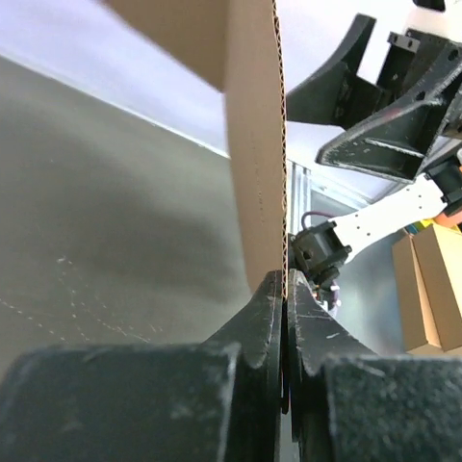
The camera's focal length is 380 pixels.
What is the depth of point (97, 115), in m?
0.661
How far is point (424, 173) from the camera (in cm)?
62.1
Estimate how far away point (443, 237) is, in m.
0.805
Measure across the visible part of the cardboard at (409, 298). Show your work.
Physical size ≈ 6.2 cm
Endpoints: (399, 301), (427, 294)
Apparent size = √((427 - 399)² + (301 - 294)²) = 29 px
